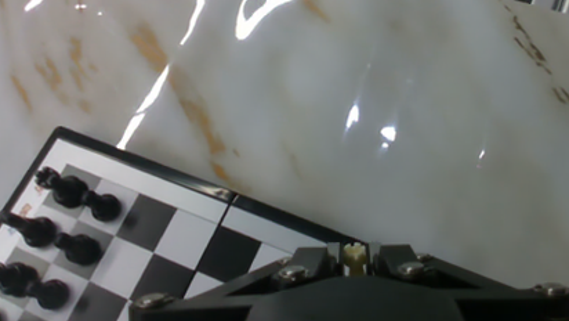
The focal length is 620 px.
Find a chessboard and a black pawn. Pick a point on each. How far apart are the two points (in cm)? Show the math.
Chessboard: pixel (189, 234), depth ≈ 29.5 cm
Black pawn: pixel (82, 251), depth ≈ 29.2 cm
Offset across the image ≈ 5.0 cm
Depth offset = 29.5 - 29.2 = 0.3 cm
Straight-line distance = √(offset across the image² + depth offset²) = √(5.0² + 0.3²) = 5.0 cm
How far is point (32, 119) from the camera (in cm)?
35.2
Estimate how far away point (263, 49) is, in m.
0.36
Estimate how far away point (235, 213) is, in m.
0.30
